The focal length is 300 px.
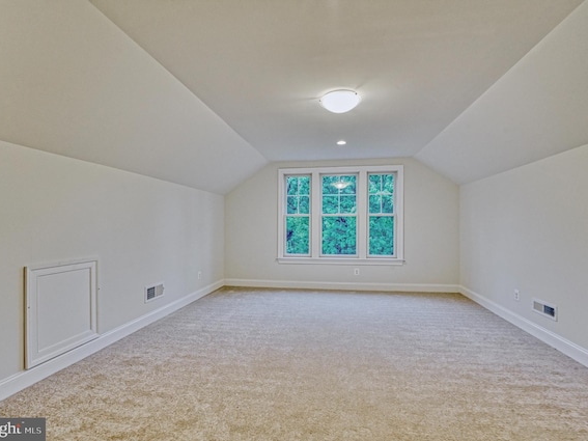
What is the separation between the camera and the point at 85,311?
9.27ft

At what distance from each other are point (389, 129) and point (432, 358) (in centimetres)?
264

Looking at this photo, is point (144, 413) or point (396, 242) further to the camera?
point (396, 242)

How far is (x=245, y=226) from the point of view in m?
5.80

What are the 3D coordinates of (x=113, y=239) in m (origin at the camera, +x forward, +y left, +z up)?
(3.17, 1.87, -0.19)

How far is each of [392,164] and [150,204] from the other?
3966 millimetres

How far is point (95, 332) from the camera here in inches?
115

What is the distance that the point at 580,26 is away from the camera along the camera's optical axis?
5.26 feet

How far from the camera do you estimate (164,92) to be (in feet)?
8.26

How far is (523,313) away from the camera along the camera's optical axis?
11.0ft

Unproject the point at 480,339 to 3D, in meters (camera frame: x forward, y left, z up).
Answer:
(3.07, -1.99, -1.27)

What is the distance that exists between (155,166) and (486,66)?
11.1ft

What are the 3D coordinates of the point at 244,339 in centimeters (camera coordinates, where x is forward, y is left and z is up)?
(315, 52, -126)

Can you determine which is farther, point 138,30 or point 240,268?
point 240,268

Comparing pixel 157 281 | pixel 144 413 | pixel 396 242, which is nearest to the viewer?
pixel 144 413

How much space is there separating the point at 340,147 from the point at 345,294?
2.46 metres

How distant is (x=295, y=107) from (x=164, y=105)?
122 cm

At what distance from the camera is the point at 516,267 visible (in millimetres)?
3499

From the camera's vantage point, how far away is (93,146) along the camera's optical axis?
8.77ft

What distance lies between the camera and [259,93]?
8.89ft

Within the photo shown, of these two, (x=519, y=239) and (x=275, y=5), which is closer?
(x=275, y=5)

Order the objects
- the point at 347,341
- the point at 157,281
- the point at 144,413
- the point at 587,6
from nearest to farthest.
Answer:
the point at 587,6, the point at 144,413, the point at 347,341, the point at 157,281

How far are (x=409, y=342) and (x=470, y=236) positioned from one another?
2603 millimetres
